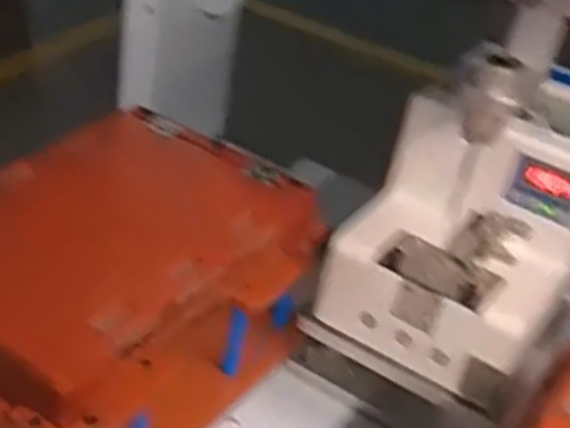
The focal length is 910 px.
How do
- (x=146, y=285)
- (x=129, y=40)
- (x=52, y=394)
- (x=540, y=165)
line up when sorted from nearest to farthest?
(x=52, y=394) → (x=146, y=285) → (x=540, y=165) → (x=129, y=40)

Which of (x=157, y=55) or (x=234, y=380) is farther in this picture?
(x=157, y=55)

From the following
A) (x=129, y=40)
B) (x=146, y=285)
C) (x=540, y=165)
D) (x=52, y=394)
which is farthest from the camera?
(x=129, y=40)

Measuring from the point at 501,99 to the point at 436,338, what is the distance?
162 mm

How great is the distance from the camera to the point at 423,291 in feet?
1.868

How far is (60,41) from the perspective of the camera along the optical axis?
2.338 metres

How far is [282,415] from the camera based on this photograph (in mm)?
710

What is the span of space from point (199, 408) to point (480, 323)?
0.193 meters

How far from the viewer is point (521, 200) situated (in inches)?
23.13

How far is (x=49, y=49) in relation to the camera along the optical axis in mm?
2352

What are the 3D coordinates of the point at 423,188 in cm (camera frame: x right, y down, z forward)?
(9.0, -1.7, 61.0)

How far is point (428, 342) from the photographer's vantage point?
0.578 m

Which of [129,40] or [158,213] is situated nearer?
[158,213]

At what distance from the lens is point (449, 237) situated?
602mm

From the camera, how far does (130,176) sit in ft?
1.939

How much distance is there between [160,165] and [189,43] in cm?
25.0

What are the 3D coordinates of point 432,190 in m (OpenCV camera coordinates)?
(0.096, -0.015, 0.609)

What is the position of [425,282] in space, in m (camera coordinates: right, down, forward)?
(0.085, 0.042, 0.559)

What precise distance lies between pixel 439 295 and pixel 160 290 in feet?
0.558

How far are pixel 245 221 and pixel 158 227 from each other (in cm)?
5.5

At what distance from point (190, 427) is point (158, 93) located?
1.194 ft

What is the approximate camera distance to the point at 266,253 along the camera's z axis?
567 mm

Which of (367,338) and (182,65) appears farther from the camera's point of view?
(182,65)
